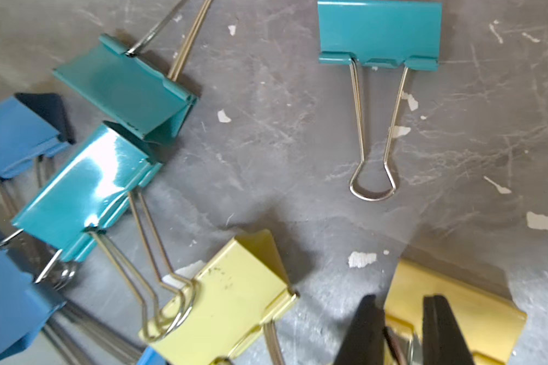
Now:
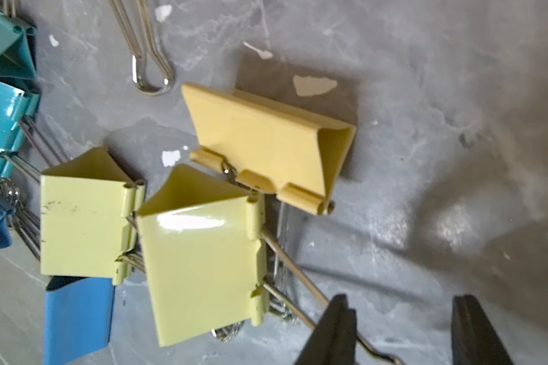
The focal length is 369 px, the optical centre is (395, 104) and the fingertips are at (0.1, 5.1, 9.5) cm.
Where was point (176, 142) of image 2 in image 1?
[375, 245]
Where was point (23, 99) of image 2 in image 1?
[146, 166]
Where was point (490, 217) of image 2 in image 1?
out of view
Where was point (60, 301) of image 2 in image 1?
out of view
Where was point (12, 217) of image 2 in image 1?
[52, 315]
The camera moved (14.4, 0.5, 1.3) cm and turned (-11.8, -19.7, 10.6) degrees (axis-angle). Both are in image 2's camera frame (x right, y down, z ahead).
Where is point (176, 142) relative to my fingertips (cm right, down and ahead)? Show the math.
In image 1: (375, 245)
Lens distortion: small
Corrected for the turn = (375, 245) rotated by (11.8, 19.7, -10.6) degrees = (522, 157)
Disparity in x = 522 − 176 = 346 px
Pixels from centre = 522 − 395 = 127 px
Depth = (focal length × move right − pixels from centre × move ahead) / disparity = (369 × 14.4 − 127 × 1.3) / 346 = (5313.6 − 165.1) / 346 = 5148.5 / 346 = 14.9 cm
Right of the camera = (x − centre x) × depth / focal length = (176 − 395) × 14.9 / 369 = -8.8 cm
Down from the camera = (y − centre y) × depth / focal length = (142 − 104) × 14.9 / 369 = 1.5 cm
Offset = (right, down, depth) − fingertips = (-8.8, 1.5, 14.9) − (0.1, 5.1, 9.5) = (-8.9, -3.6, 5.4) cm
Is that point where the fingertips would close? no
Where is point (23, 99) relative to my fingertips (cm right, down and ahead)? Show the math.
In image 1: (146, 166)
Lens distortion: small
Corrected for the turn = (146, 166) rotated by (11.8, 19.7, -10.6) degrees = (310, 113)
Disparity in x = 310 − 23 = 287 px
Pixels from centre = 310 − 395 = -85 px
Depth = (focal length × move right − pixels from centre × move ahead) / disparity = (369 × 14.4 − (-85) × 1.3) / 287 = (5313.6 − (-110.5)) / 287 = 5424.1 / 287 = 18.9 cm
Right of the camera ≈ -19.2 cm
Down from the camera ≈ -0.3 cm
Offset = (right, down, depth) − fingertips = (-19.2, -0.3, 18.9) − (0.1, 5.1, 9.5) = (-19.3, -5.4, 9.4) cm
Is that point where the fingertips would close? no
